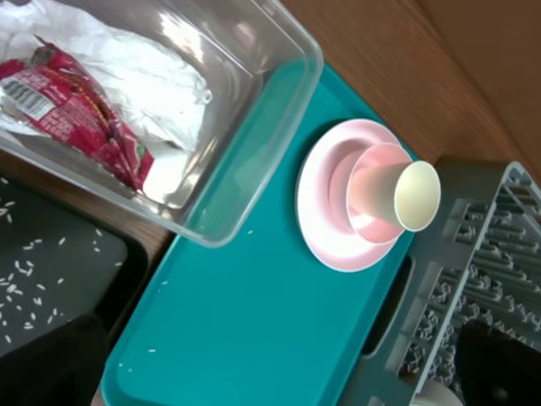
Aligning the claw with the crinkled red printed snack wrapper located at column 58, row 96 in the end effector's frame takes 15 cm left and 3 cm up.
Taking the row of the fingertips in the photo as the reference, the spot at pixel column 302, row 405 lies below it.
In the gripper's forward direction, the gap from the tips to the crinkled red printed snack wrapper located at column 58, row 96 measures 18 cm.
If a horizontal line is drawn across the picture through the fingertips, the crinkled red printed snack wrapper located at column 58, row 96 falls above it.
